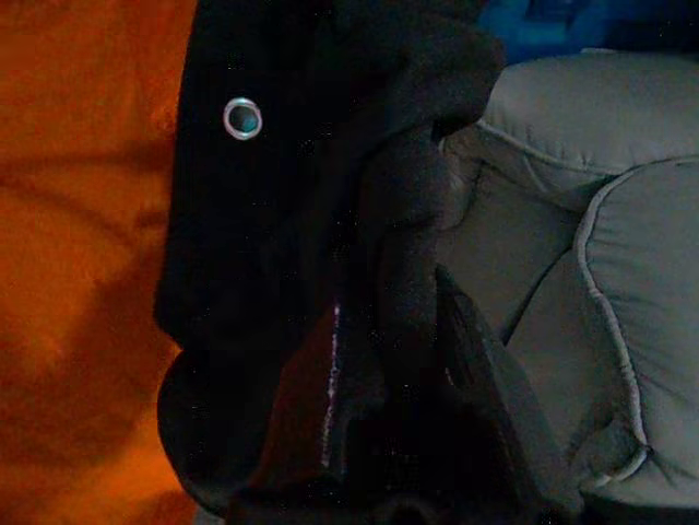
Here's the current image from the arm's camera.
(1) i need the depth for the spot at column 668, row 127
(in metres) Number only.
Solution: 0.380
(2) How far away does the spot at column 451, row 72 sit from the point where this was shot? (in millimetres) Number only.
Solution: 86
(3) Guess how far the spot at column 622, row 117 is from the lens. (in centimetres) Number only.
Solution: 39.1
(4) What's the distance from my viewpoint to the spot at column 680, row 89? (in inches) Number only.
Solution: 16.8
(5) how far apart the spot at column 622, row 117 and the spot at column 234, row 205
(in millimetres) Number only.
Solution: 399
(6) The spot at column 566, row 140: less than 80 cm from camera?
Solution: Yes
